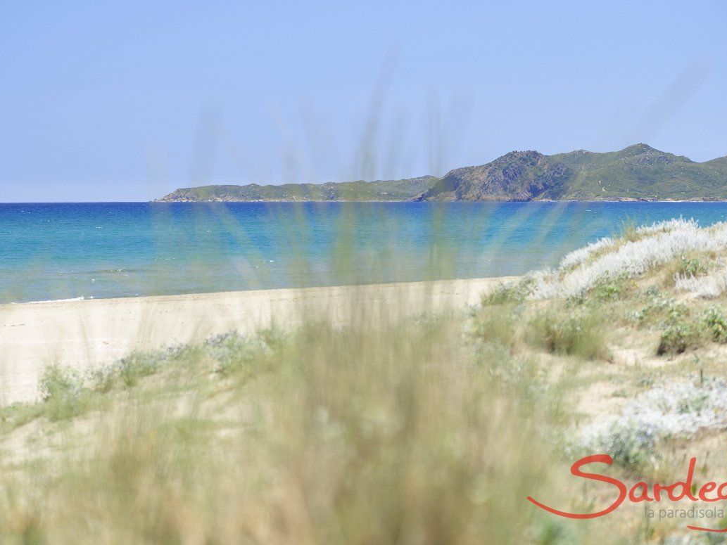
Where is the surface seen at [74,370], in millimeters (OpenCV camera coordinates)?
(-3149, 1073, 6817)

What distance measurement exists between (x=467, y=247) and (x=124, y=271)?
971 inches

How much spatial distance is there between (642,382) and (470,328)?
1659 mm

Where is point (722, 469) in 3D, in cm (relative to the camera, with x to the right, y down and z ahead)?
(187, 103, 338)

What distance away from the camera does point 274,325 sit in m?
2.90

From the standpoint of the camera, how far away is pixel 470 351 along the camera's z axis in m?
2.89

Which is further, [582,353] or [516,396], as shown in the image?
[582,353]

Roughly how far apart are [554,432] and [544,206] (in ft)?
3.59

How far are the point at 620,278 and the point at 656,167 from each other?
486 cm

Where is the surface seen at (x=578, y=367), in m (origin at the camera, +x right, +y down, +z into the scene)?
(0.89, 0.39, 2.66)

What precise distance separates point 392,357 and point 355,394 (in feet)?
0.58

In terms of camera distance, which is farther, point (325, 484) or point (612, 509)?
point (612, 509)

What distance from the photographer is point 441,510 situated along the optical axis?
1.77 meters

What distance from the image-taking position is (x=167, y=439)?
2434 millimetres

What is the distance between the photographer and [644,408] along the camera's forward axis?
13.4ft

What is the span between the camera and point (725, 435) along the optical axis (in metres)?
3.78

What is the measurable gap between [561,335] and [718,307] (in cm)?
217

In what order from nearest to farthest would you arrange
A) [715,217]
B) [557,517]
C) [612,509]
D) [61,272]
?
1. [557,517]
2. [612,509]
3. [61,272]
4. [715,217]

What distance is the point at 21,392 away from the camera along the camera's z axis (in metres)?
7.61

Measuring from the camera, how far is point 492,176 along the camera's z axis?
8.60 ft

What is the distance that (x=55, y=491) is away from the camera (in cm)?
246

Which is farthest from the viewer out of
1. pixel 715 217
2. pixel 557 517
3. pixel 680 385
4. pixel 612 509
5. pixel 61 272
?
pixel 715 217
